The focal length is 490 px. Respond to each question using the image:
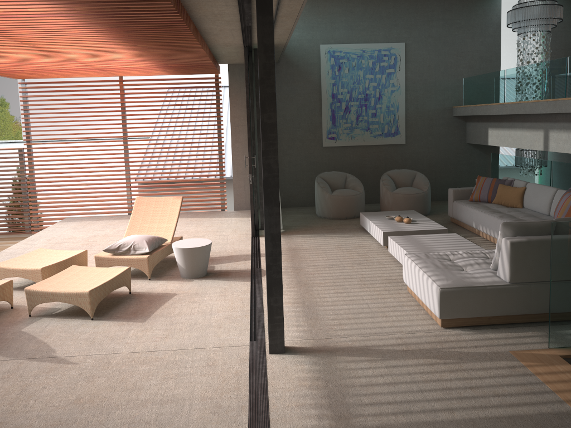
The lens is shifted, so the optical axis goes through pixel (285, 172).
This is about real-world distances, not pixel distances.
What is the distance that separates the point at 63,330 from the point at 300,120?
6547mm

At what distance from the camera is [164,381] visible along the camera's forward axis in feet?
11.5

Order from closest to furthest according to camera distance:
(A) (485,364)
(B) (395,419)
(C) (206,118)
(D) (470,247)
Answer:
(B) (395,419)
(A) (485,364)
(D) (470,247)
(C) (206,118)

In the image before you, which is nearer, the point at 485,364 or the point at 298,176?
the point at 485,364

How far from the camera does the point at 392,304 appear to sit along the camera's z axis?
4.74 meters

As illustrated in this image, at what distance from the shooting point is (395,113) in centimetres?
1012

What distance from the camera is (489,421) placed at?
289 cm

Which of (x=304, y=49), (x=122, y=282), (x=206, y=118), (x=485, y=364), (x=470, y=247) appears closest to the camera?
(x=485, y=364)

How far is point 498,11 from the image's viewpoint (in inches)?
396

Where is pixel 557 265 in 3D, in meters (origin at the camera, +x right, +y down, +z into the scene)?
(2.04, 0.70, 3.69)

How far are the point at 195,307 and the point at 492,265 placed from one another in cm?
283

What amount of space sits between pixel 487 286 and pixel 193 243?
3269 mm

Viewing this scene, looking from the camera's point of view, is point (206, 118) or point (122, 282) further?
point (206, 118)

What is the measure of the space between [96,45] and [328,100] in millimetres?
5136

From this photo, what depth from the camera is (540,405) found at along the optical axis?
3.03 m

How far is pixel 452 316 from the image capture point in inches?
162

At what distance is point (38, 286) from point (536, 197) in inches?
251

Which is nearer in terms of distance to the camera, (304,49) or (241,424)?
(241,424)

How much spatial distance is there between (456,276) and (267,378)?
1.90 metres

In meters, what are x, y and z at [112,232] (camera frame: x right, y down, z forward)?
(-2.95, 1.03, 8.43)

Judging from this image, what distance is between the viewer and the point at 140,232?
654 centimetres

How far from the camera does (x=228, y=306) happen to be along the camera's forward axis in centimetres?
487

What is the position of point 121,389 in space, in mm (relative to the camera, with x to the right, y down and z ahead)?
(-1134, 1500, 3402)
